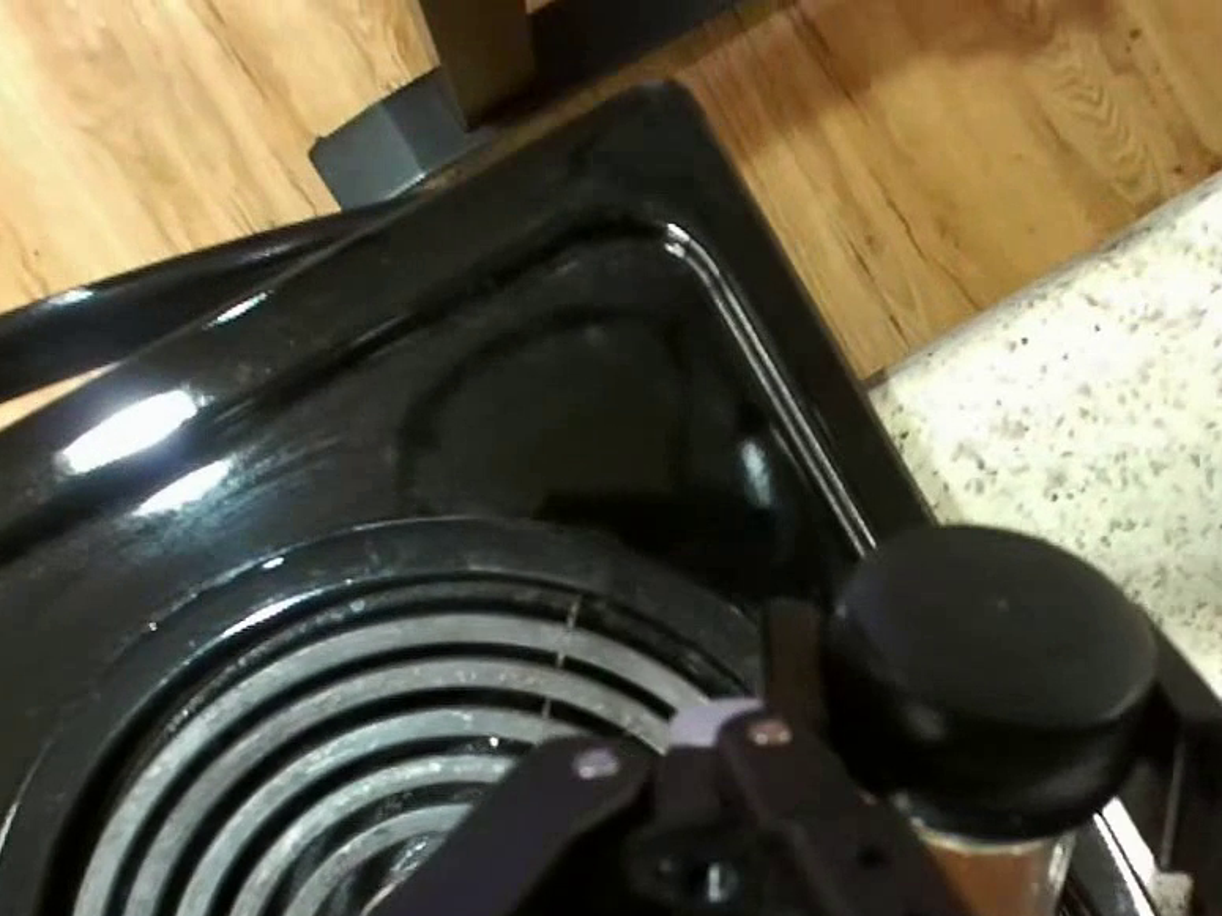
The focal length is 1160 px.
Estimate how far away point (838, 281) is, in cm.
120.6
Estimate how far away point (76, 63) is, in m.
1.08
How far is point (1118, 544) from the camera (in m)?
0.37
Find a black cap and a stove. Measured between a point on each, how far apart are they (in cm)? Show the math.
Black cap: at (986, 640), depth ≈ 14.8 cm
Stove: at (398, 538), depth ≈ 29.3 cm
Difference in the image plane ≈ 12.1 cm
Depth difference = 29.3 − 14.8 = 14.5 cm
Distance = √(difference in the image plane² + depth difference²) = √(12.1² + 14.5²) = 18.9 cm
